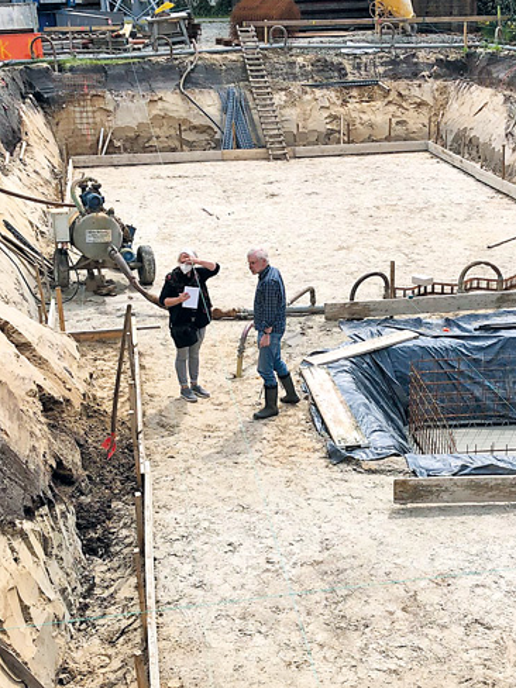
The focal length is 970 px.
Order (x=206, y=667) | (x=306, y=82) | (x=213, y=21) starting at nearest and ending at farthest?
(x=206, y=667)
(x=306, y=82)
(x=213, y=21)

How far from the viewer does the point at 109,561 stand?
24.8 feet

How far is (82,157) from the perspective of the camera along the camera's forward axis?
24.8 m

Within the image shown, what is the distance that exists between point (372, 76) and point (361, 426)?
66.0 feet

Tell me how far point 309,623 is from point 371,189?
15.1 meters

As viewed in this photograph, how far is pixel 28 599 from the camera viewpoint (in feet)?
19.9

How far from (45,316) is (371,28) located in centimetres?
2442

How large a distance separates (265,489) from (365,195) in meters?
12.6

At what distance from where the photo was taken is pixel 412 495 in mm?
8092

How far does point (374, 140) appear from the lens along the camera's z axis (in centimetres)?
2680

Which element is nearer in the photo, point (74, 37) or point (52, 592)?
point (52, 592)

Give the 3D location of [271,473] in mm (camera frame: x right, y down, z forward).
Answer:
(124, 1167, 8775)

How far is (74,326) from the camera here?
12.5 m

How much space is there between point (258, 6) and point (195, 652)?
28.9 meters

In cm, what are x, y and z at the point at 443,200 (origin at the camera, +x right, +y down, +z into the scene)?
(369, -284, 1929)

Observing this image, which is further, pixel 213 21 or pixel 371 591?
pixel 213 21

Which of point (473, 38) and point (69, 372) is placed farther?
point (473, 38)

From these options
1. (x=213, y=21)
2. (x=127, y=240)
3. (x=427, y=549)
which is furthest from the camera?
(x=213, y=21)

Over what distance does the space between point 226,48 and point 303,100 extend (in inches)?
131

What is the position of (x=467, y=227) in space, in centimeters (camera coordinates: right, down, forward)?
(371, -206, 1714)

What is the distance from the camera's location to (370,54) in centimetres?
2809

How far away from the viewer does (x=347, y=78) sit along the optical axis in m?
27.4

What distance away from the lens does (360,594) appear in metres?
6.93
